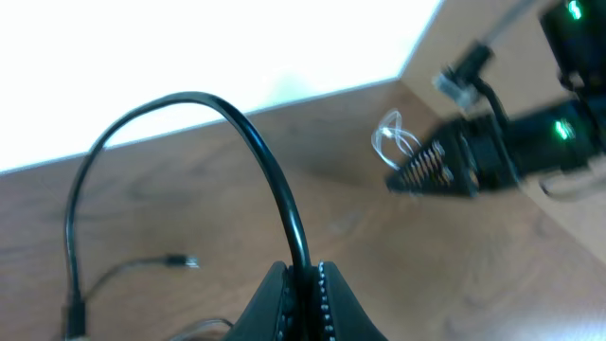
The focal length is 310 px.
Point 54,98 is at a depth of 0.408 m.
Along the camera's viewing axis, point 329,68 is 0.724 m out.
Out of point 549,214 and point 98,173, closest to the camera is point 98,173.
Between point 357,141 and point 111,156, the one lying at greater depth is point 357,141.
Point 20,150 appears at a camera distance of 0.431 m.
